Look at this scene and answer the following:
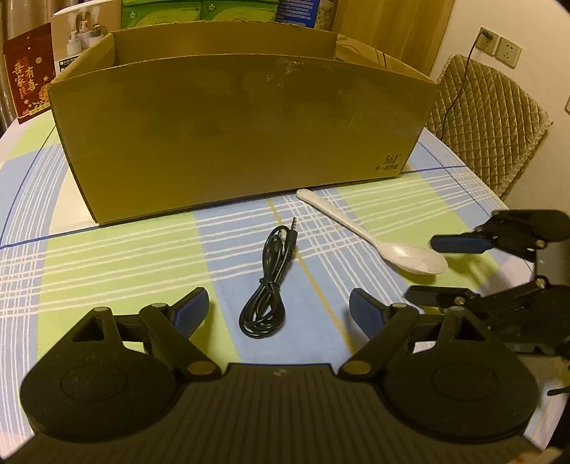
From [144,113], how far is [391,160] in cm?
24.9

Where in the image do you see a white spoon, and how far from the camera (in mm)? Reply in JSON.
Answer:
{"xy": [411, 257], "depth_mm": 202}

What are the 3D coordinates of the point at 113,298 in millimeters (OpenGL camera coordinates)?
(-117, -51, -155)

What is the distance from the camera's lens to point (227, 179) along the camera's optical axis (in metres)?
0.212

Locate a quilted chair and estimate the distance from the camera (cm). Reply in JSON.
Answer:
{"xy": [488, 118], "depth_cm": 58.3}

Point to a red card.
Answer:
(29, 79)

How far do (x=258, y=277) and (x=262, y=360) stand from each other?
0.062 meters

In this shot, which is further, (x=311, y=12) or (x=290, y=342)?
(x=311, y=12)

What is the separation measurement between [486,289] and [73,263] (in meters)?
0.383

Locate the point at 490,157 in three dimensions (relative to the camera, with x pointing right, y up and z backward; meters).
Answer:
(0.653, 0.216, -0.610)

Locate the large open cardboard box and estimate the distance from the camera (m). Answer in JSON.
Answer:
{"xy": [235, 125], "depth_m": 0.174}

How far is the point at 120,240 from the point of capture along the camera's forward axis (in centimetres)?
18.8

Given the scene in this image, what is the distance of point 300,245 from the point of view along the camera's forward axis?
21.6 cm

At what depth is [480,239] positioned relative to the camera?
0.571 feet

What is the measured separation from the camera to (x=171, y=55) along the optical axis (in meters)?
0.272

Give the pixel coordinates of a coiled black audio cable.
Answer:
(268, 286)

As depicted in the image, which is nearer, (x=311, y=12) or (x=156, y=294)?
(x=156, y=294)

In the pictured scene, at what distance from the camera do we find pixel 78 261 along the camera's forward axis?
0.167 meters

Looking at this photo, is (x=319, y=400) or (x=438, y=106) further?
(x=438, y=106)

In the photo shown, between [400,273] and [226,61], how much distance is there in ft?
0.685

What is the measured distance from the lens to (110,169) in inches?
6.26

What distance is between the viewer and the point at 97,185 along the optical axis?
16.2 cm
